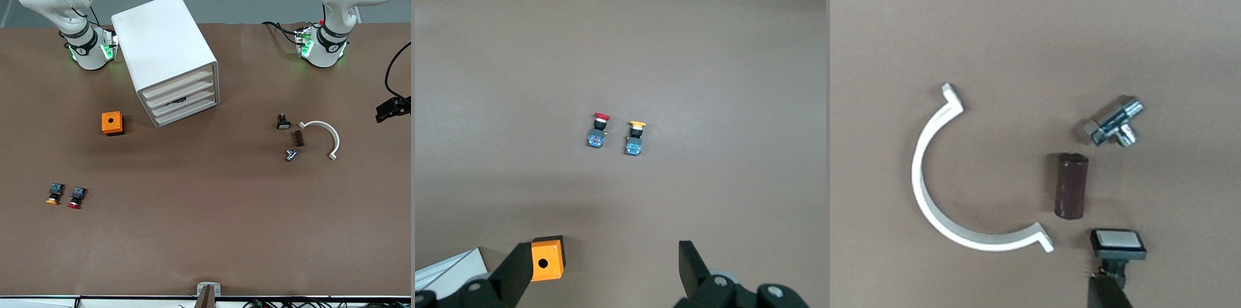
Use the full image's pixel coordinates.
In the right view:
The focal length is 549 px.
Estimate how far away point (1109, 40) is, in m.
0.53
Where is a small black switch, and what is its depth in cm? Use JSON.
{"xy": [1118, 246], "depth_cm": 54.8}
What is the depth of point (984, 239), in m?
0.57
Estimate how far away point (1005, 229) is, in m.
0.58
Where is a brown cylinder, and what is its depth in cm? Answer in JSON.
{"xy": [1072, 184], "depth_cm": 53.9}
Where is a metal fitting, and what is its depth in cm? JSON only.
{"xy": [1116, 122], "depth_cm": 52.7}
